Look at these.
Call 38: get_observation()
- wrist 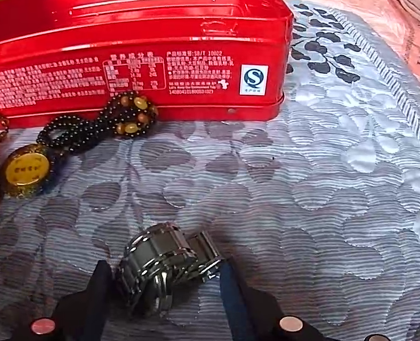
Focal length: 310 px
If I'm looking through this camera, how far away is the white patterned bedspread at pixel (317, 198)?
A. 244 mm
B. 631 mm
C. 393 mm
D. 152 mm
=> D.
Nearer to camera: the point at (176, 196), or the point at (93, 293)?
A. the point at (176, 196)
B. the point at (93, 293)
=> B.
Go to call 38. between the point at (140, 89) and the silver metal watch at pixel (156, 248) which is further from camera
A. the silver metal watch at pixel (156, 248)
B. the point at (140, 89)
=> B.
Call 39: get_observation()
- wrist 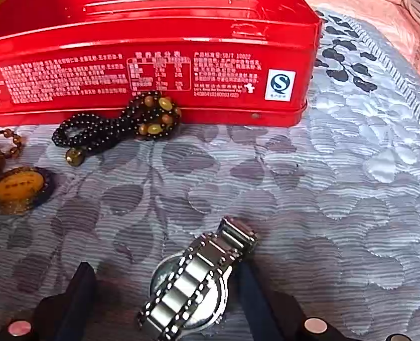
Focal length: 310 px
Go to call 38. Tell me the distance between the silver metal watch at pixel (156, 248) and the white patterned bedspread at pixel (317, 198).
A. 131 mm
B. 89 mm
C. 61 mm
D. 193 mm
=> B.
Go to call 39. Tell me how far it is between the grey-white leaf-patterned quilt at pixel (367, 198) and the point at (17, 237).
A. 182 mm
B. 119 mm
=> A.
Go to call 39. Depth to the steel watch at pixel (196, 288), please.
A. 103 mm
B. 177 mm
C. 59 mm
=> A.
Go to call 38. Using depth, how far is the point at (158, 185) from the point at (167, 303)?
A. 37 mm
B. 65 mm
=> B.
